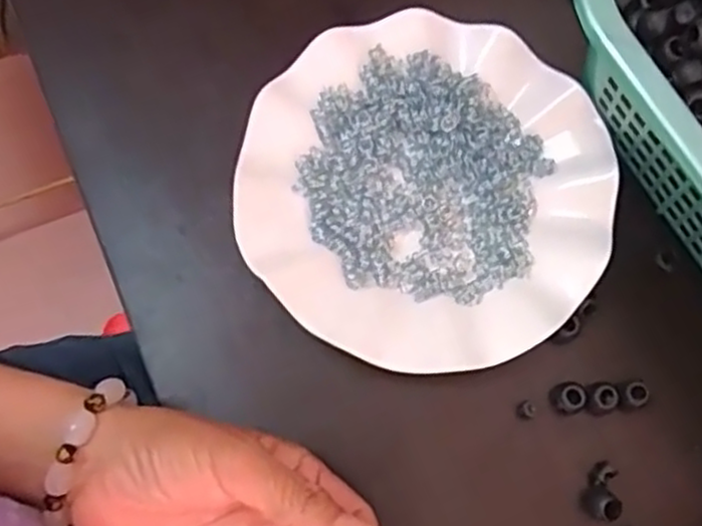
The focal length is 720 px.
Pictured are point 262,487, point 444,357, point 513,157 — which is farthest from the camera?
point 513,157

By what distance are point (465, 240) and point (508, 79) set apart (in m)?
0.09

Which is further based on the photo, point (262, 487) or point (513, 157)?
point (513, 157)

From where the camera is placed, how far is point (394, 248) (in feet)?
1.20

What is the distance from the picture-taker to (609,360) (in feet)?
1.17

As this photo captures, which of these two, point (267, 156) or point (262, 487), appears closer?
point (262, 487)

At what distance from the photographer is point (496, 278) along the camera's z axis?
1.180 ft

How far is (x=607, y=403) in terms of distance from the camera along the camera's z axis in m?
0.34

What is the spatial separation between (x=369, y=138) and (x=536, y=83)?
3.74 inches

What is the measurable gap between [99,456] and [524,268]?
0.693 ft

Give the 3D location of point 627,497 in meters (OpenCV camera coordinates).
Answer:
(0.137, 0.116, 0.342)

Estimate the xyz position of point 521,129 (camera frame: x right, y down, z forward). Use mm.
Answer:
(92, -71, 381)

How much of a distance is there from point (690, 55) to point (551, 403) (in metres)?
0.18

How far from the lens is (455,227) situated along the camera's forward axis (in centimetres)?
36.9

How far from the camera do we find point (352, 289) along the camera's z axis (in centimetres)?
35.5

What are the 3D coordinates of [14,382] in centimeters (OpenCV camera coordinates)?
(-13.9, 5.1, 31.9)

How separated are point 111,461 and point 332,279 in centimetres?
12.6

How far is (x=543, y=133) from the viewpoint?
0.38m

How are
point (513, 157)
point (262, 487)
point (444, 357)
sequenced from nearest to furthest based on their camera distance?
point (262, 487)
point (444, 357)
point (513, 157)

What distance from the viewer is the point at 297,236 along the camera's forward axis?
14.08 inches

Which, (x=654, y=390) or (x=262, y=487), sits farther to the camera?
(x=654, y=390)

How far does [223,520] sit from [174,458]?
4.7cm

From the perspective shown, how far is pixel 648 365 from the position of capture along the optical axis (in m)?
0.36
